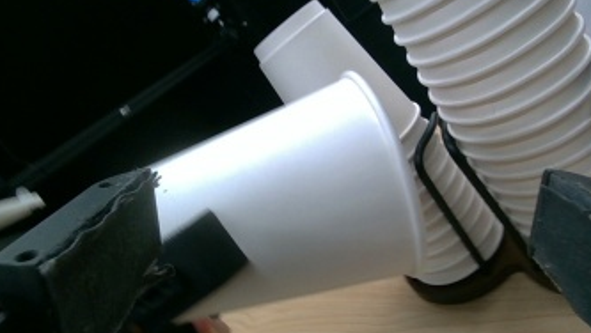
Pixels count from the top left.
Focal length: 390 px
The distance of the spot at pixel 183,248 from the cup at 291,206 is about 37 millimeters.
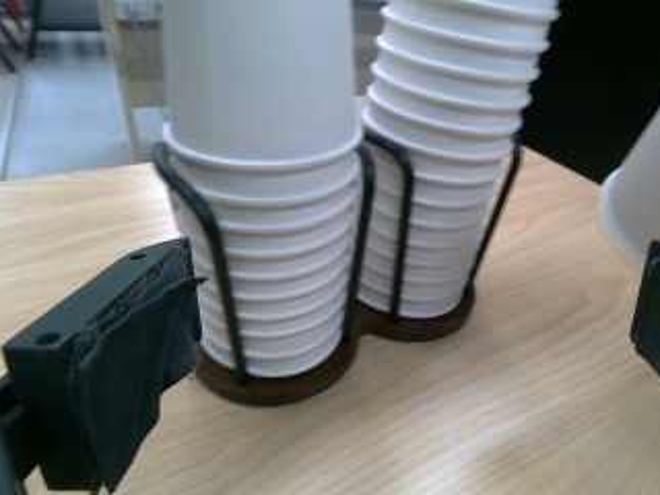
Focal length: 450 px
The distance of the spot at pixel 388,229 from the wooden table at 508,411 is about 126 millimeters.
